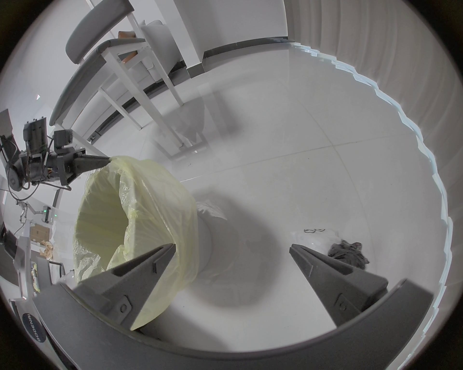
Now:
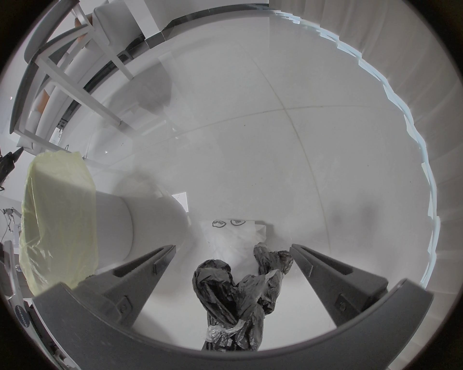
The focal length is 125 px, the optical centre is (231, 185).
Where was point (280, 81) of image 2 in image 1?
[324, 121]
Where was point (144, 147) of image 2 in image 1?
[218, 170]
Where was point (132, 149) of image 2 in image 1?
[203, 170]
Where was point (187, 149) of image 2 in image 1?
[265, 175]
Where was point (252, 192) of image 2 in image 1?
[321, 209]
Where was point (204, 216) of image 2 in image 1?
[287, 229]
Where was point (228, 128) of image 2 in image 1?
[296, 160]
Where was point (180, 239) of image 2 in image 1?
[268, 249]
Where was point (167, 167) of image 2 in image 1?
[248, 188]
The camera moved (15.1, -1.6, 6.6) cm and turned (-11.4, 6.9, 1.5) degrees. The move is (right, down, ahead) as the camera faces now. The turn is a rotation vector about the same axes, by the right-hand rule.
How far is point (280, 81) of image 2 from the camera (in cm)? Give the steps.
Match in image 1: (324, 121)
Lens distortion: too large to triangulate
Depth ≈ 27.7 cm
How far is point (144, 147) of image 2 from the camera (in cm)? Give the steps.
Match in image 1: (218, 170)
Lens distortion: too large to triangulate
Depth ≈ 29.1 cm
